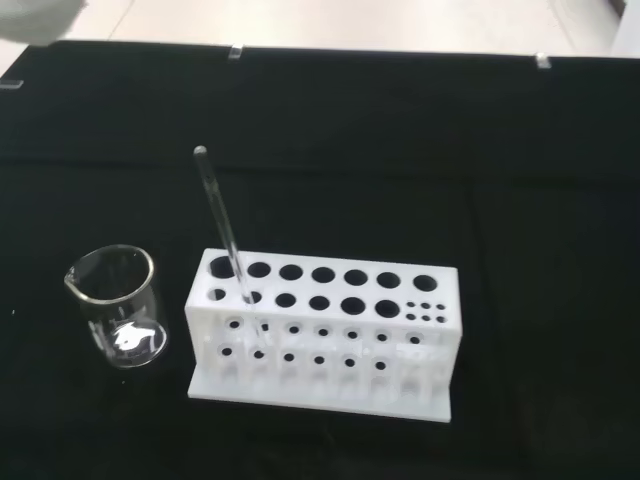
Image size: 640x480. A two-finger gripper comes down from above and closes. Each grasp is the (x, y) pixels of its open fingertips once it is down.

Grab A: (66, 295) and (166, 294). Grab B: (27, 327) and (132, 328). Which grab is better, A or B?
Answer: A

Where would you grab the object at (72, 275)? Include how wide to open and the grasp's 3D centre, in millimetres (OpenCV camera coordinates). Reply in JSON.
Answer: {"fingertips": [[64, 313], [168, 279]], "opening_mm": 90, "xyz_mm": [-180, 49, 542]}

